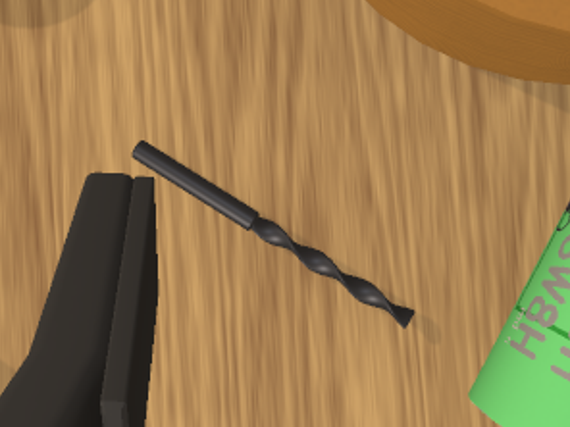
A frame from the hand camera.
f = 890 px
Operator: Report the depth value at the spot at pixel (51, 81).
Robot: approx. 0.179 meters
Operator: Could you figure out which of the spot at pixel (386, 147) and the spot at pixel (555, 2) is farther away?
Robot: the spot at pixel (386, 147)
Operator: Camera distance of the spot at pixel (31, 127)?
Robot: approx. 0.180 meters
Operator: Let me know the depth of the spot at pixel (39, 122).
Robot: approx. 0.180 meters
Operator: The spot at pixel (31, 127) and the spot at pixel (386, 147): distance?
Robot: approx. 0.072 meters
